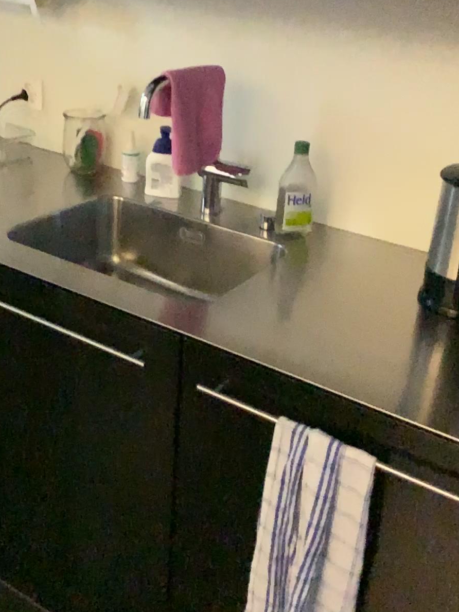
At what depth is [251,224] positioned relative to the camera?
1.82 meters

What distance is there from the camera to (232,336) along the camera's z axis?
131cm

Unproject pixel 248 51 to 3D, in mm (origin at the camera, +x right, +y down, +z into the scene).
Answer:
(42, -555, 1752)

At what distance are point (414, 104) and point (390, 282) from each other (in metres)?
0.35

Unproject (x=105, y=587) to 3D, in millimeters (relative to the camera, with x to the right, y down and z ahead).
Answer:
(-249, 561, 1679)

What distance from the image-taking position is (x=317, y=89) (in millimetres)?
1698

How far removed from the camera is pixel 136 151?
77.2 inches

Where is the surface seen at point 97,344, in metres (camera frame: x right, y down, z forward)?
(-0.23, 0.07, 1.43)

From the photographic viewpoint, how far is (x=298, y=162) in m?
1.78

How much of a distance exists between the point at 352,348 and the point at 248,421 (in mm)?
197

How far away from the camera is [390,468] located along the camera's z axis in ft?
3.89

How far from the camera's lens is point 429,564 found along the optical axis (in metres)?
1.22

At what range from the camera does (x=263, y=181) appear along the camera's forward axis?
1.83 m

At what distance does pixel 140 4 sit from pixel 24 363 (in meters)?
0.89

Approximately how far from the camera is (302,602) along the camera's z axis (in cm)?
133

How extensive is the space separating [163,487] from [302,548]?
316mm
